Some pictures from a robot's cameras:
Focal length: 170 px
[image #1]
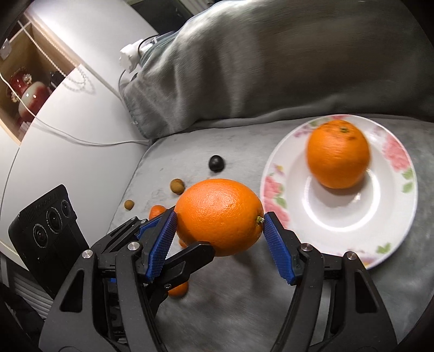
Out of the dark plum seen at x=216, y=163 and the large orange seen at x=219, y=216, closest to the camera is the large orange.
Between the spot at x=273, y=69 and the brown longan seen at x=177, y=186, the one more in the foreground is the spot at x=273, y=69.
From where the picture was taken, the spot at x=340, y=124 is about 12.7 cm away.
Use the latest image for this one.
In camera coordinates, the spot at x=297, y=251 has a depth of 7.1 cm.
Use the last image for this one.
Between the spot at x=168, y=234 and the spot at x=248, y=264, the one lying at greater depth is the spot at x=248, y=264.
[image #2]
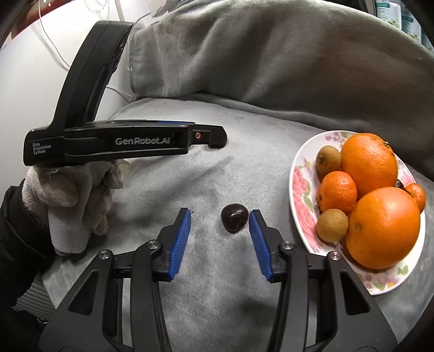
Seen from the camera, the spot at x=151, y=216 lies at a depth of 16.1 cm.
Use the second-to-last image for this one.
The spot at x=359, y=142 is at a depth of 11.1 cm.
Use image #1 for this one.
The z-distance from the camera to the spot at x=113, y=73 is 38.8 cm.
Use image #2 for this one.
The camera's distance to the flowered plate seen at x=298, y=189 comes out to 12.6 cm.
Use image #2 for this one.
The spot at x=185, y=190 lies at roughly 17.8 cm from the camera.
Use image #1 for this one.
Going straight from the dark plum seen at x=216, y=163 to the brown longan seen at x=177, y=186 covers 8.7 cm.
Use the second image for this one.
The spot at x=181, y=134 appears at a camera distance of 10.1 cm.
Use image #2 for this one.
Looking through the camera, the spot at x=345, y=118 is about 18.9 cm away.
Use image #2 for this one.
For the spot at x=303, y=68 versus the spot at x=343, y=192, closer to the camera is the spot at x=343, y=192.
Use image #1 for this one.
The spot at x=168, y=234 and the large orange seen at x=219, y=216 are 3.5 cm apart.
